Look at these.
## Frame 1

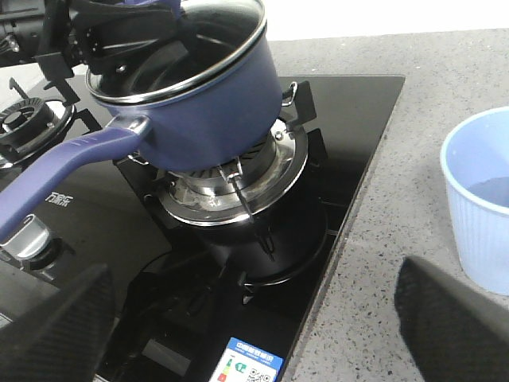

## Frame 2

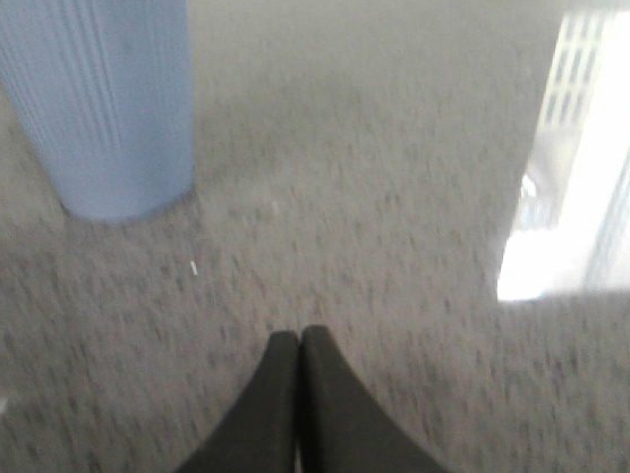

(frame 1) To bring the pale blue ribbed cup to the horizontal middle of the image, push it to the left.
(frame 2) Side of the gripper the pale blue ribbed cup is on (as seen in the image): left
